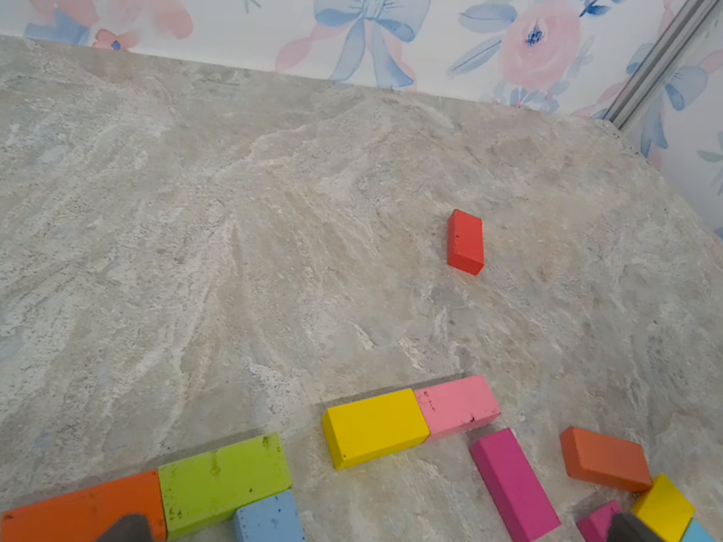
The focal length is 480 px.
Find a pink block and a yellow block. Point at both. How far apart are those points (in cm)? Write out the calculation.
Pink block: at (501, 462), depth: about 29.0 cm
Yellow block: at (374, 427), depth: about 27.3 cm
Offset in the image plane: about 8.1 cm
Depth offset = 29.0 - 27.3 = 1.7 cm
Distance = sqrt(offset in the image plane^2 + depth offset^2) = sqrt(8.1^2 + 1.7^2) = 8.3 cm
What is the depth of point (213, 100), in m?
0.43
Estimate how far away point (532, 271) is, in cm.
44.2
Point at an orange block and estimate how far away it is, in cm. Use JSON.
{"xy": [48, 530], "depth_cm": 19.5}
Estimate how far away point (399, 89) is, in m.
0.60
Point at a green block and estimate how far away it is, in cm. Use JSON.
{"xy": [214, 482], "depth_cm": 22.7}
